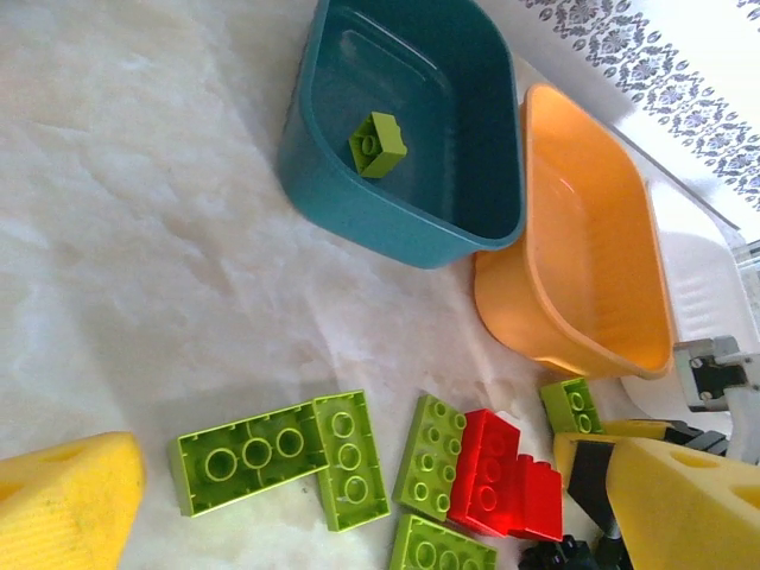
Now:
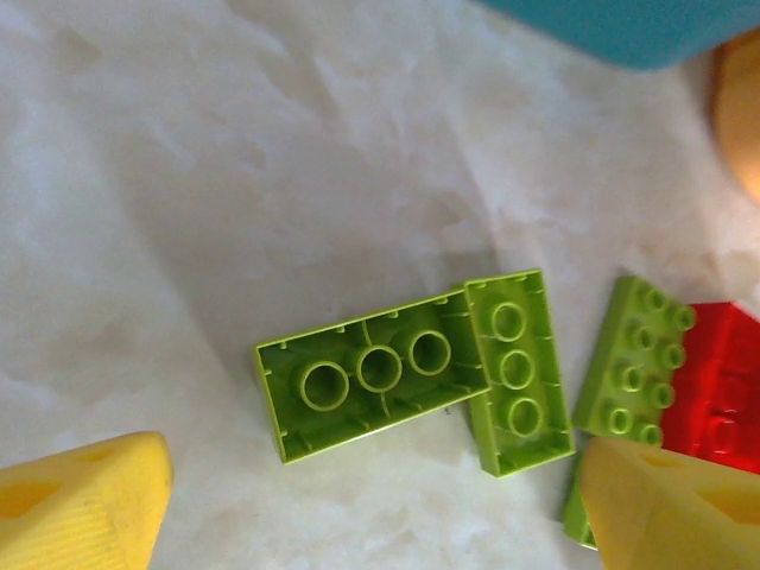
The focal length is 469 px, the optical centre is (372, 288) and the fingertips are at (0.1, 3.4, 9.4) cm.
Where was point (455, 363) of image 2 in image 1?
[308, 452]
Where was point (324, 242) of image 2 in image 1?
[222, 374]
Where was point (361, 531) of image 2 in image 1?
out of view
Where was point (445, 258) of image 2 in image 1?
[303, 384]
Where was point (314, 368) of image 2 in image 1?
[214, 453]
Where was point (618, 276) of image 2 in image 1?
[419, 395]
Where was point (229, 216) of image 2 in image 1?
[160, 357]
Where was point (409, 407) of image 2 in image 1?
[276, 480]
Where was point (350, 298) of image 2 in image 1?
[238, 410]
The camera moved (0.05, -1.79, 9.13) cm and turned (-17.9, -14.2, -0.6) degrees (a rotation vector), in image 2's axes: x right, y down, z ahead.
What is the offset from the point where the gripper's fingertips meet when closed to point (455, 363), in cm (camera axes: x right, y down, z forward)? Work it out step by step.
Match in image 1: (308, 452)
Lens distortion: small
Corrected for the turn = (308, 452) rotated by (17.9, 14.2, 0.6) degrees = (425, 298)
Disparity in y = 298 - 363 = -65 px
Pixels from centre = 298 - 288 = 10 px
Depth = (focal length * move down - pixels from centre * move ahead) / disparity = (469 * (-1.79) - 10 * 9.13) / (-65) = (-839.51 - 91.3) / (-65) = -930.81 / (-65) = 14.3 cm
Right of the camera = (x - centre x) * depth / focal length = (455 - 372) * 14.3 / 469 = 2.5 cm
Down from the camera = (y - centre y) * depth / focal length = (363 - 288) * 14.3 / 469 = 2.3 cm
From the fingertips = (right, down, depth) - fingertips = (2.5, 2.3, 14.3) - (0.1, 3.4, 9.4) = (2.4, -1.1, 4.9) cm
Between the fingers? no
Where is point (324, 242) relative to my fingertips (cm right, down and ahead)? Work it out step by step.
Match in image 1: (222, 374)
Lens distortion: small
Corrected for the turn = (222, 374) rotated by (17.9, 14.2, 0.6) degrees = (344, 224)
Disparity in x = 344 - 324 = 20 px
Pixels from centre = 344 - 372 = -28 px
Depth = (focal length * move right - pixels from centre * move ahead) / disparity = (469 * 0.05 - (-28) * 9.13) / 20 = (23.45 - (-255.64)) / 20 = 279.09 / 20 = 14.0 cm
Right of the camera = (x - centre x) * depth / focal length = (324 - 372) * 14.0 / 469 = -1.4 cm
Down from the camera = (y - centre y) * depth / focal length = (242 - 288) * 14.0 / 469 = -1.4 cm
From the fingertips = (right, down, depth) - fingertips = (-1.4, -1.4, 14.0) - (0.1, 3.4, 9.4) = (-1.5, -4.8, 4.6) cm
Between the fingers? no
